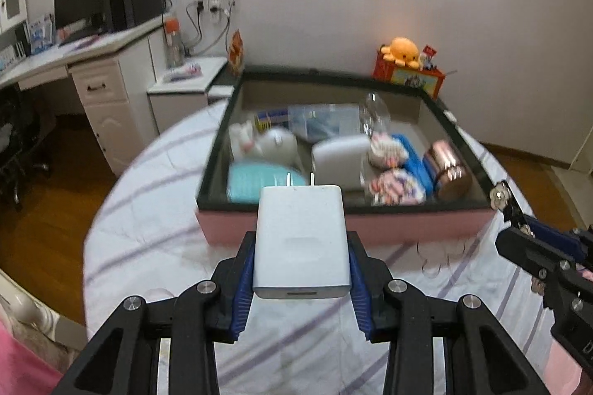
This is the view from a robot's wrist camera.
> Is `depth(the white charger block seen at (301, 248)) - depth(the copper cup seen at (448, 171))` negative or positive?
negative
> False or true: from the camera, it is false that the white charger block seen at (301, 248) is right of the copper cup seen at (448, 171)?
true
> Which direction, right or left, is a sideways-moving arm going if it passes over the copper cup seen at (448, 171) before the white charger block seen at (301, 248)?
left
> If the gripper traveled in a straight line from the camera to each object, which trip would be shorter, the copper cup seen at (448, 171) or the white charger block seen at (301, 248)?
the white charger block
